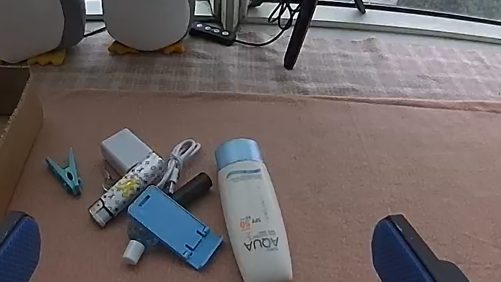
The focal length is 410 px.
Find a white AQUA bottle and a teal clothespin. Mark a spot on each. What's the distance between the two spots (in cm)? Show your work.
White AQUA bottle: at (251, 211), depth ≈ 32.2 cm
Teal clothespin: at (69, 175), depth ≈ 37.0 cm
Offset across the image ≈ 16.9 cm
Depth offset = 37.0 - 32.2 = 4.8 cm
Straight-line distance = √(offset across the image² + depth offset²) = √(16.9² + 4.8²) = 17.6 cm
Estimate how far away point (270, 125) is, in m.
0.440
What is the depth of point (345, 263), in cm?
30.7
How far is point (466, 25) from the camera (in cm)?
61.3
